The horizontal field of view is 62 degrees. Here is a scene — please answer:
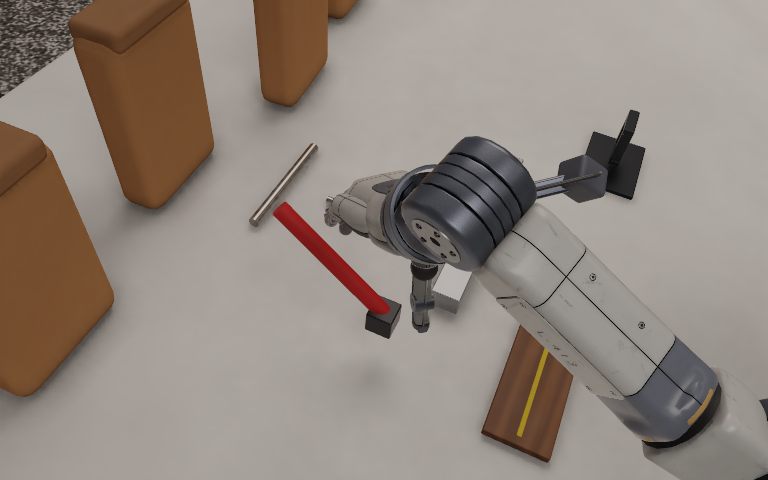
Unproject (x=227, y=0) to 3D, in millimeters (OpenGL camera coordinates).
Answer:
(-314, 480, -1274)

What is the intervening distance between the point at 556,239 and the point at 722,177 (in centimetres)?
83.7

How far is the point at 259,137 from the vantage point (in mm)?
1020

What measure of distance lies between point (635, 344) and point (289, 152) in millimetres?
737

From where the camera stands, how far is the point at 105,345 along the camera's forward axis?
76.3cm

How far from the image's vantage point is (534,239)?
1.142 ft

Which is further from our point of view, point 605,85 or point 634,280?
point 605,85

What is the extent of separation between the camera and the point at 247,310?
2.656ft

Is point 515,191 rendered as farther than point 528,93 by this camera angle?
No

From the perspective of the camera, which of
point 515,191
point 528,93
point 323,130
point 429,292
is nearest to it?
point 515,191

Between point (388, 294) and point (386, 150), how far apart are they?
282 mm

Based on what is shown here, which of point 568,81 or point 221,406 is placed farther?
point 568,81

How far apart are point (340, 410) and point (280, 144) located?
1.518 feet

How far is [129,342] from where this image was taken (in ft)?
2.520

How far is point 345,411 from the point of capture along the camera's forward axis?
0.732 meters

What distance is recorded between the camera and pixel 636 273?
0.897 m

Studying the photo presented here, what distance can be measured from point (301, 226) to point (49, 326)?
0.970 feet

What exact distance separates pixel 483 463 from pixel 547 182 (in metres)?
0.403

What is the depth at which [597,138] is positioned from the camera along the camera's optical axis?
106.9 cm

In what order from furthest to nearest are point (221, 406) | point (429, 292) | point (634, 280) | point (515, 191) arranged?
1. point (634, 280)
2. point (221, 406)
3. point (429, 292)
4. point (515, 191)

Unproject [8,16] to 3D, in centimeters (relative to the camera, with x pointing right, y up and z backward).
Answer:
(-144.9, 86.3, -245.2)

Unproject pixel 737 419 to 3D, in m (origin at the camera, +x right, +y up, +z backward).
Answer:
(0.194, -0.099, -0.349)

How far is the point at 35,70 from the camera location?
7.394 feet
